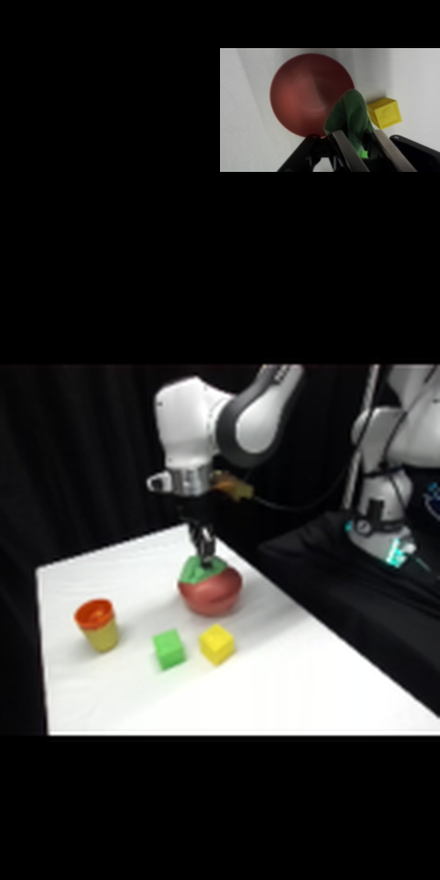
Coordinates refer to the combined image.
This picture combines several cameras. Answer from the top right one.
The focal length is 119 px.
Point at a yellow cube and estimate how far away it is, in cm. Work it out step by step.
Location: (385, 112)
Opposite edges: (379, 98), (389, 126)
Size in pixels = √((389 - 379)² + (126 - 98)²) = 30 px
True size ≈ 7.1 cm
Depth = focal length × true size / size in pixels = 119 × 7.1 / 30 = 28.2 cm
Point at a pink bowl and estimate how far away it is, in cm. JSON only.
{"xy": [308, 95], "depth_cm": 29.6}
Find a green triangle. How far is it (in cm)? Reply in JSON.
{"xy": [349, 115], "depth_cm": 13.0}
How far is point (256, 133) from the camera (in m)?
0.316
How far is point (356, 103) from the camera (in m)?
0.134
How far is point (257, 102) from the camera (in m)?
0.296
